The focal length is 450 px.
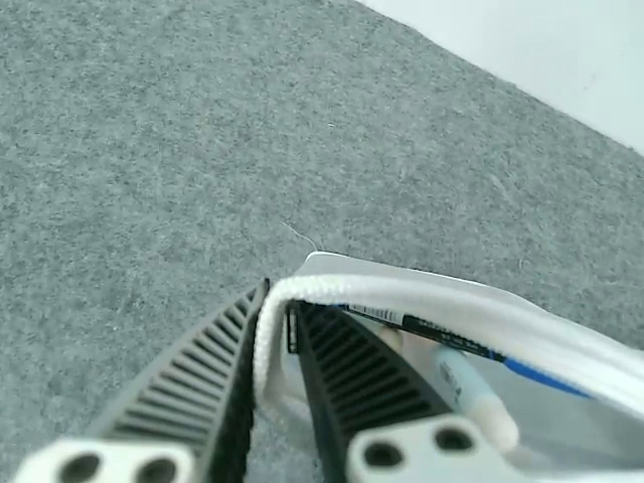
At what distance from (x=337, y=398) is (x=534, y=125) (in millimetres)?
379

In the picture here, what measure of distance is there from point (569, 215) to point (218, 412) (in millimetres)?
349

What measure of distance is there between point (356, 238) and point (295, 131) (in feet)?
0.32

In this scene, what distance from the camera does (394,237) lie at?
0.32 metres

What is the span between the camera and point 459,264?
12.76 inches

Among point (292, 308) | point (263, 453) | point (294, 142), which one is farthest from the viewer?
point (294, 142)

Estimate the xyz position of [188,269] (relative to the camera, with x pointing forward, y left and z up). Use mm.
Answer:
(283, 82, -14)

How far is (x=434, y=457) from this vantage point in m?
0.07

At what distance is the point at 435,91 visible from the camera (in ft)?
1.27

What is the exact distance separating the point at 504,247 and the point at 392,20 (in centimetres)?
23.5

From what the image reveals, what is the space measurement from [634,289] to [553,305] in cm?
6.7

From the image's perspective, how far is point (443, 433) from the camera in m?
0.07

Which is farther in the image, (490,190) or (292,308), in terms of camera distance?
(490,190)

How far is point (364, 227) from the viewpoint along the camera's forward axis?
321 millimetres

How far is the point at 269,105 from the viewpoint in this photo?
348mm

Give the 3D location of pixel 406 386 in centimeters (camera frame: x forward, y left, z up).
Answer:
(8.9, -1.7, -2.8)

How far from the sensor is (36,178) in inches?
11.27

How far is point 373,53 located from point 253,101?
120mm

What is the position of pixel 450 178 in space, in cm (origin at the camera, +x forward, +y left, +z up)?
(35.3, -10.1, 5.2)

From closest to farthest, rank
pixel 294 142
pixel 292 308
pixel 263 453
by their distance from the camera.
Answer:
1. pixel 292 308
2. pixel 263 453
3. pixel 294 142

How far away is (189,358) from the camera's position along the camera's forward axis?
0.10 metres

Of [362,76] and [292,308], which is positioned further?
[362,76]
